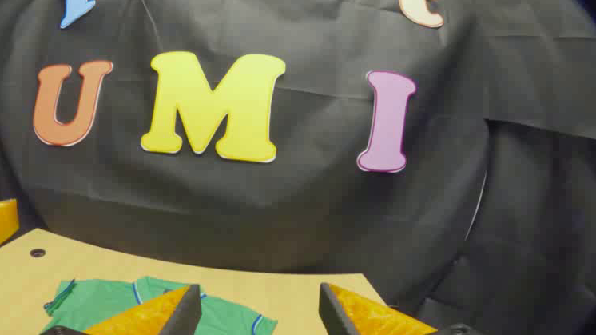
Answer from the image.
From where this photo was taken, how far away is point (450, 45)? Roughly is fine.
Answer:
66 centimetres.
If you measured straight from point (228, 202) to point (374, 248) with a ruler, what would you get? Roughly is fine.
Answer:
45 centimetres.
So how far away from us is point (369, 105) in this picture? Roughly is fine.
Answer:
65 centimetres.
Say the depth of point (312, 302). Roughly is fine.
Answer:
56 centimetres.
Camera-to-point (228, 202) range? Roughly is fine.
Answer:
62 centimetres.
